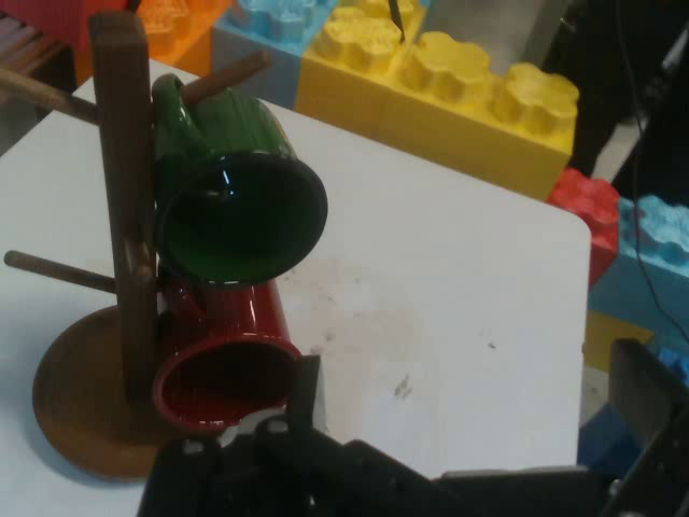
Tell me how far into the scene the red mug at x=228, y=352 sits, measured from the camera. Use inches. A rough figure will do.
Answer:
about 20 inches
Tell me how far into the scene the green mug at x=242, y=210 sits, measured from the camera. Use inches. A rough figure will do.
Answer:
about 15 inches
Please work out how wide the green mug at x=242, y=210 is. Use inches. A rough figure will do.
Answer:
about 3 inches
